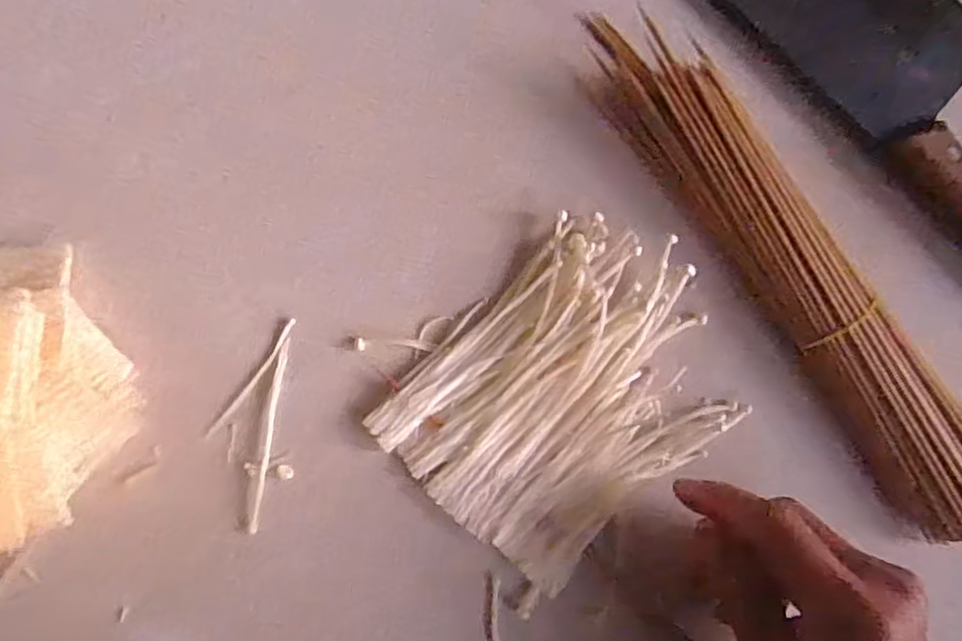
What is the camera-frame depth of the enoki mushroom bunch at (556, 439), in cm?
29.5
